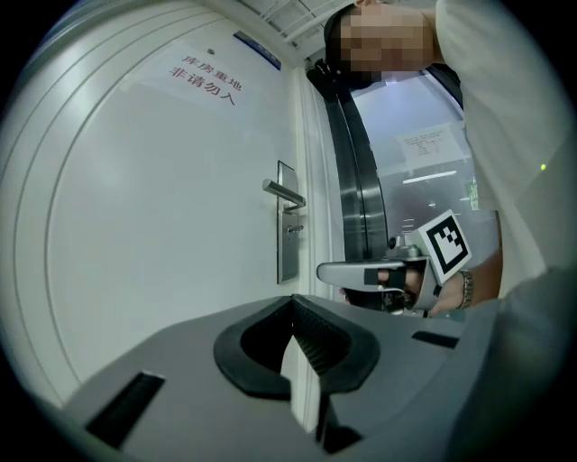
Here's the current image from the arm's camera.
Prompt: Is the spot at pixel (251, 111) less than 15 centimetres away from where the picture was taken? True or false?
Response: false

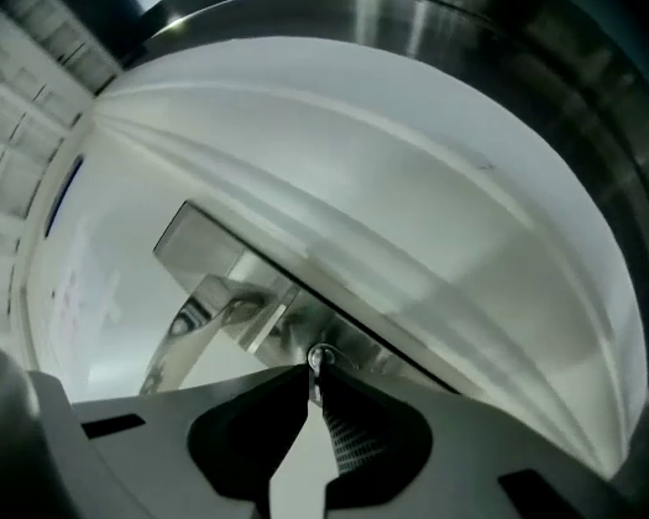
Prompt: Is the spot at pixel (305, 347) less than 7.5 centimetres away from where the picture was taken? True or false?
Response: false

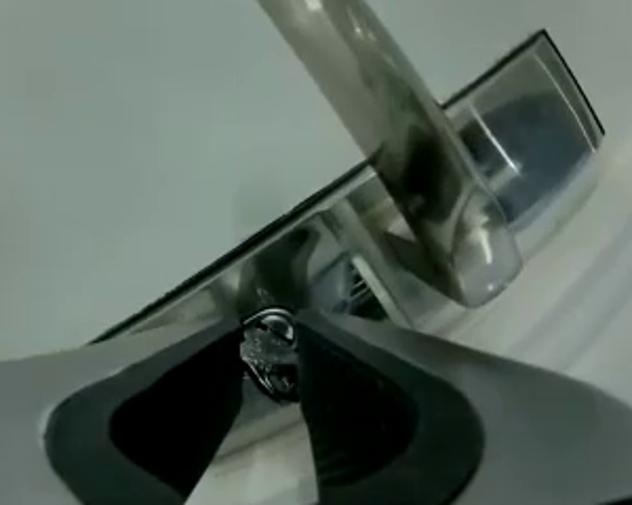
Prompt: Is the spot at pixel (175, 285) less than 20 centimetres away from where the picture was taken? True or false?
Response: true

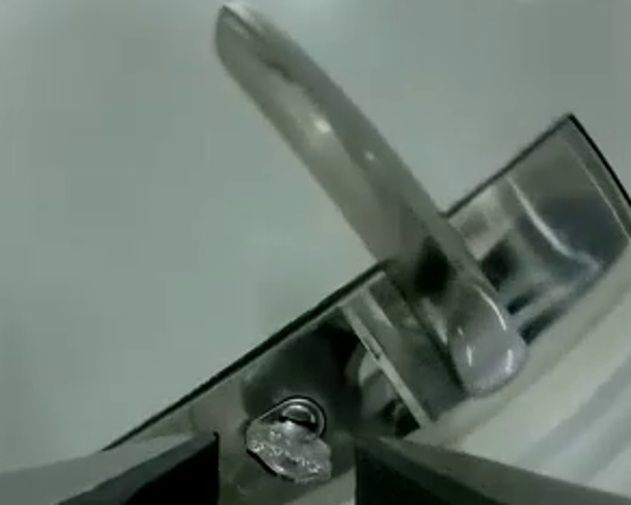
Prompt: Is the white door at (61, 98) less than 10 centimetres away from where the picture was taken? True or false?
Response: false

